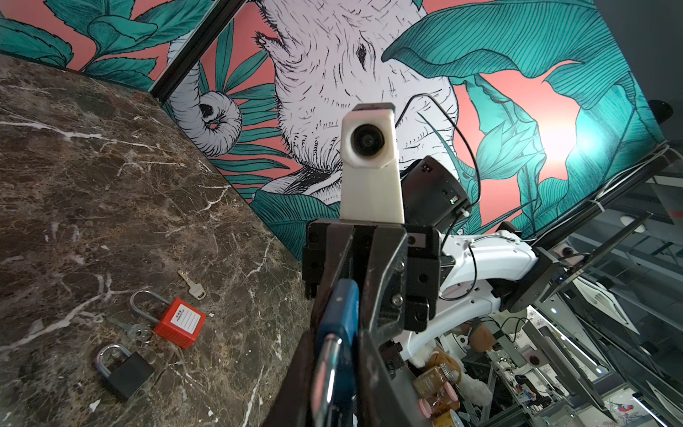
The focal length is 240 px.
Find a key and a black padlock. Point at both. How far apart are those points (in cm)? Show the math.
Key: pixel (138, 332), depth ≈ 27.1 cm
Black padlock: pixel (131, 374), depth ≈ 23.6 cm
Difference across the image ≈ 3.0 cm
Depth difference = 27.1 - 23.6 = 3.5 cm
Straight-line distance = √(difference across the image² + depth difference²) = √(3.0² + 3.5²) = 4.6 cm
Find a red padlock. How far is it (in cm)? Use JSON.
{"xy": [181, 323], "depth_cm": 29.4}
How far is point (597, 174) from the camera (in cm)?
65.7
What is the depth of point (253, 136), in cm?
70.0
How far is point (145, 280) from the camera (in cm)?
31.3
